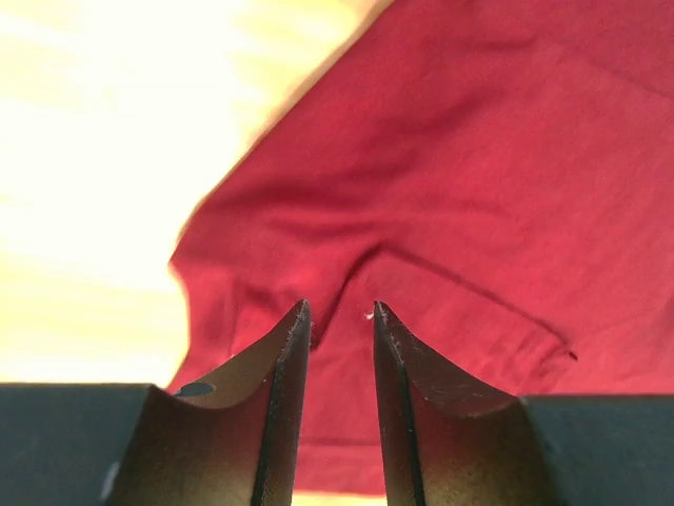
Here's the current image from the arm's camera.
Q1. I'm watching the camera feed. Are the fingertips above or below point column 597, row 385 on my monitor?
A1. above

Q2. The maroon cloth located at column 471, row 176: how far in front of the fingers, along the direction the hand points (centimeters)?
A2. 7.9cm

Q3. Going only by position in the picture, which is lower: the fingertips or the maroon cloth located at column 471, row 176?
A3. the fingertips

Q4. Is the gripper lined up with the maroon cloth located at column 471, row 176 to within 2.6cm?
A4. no

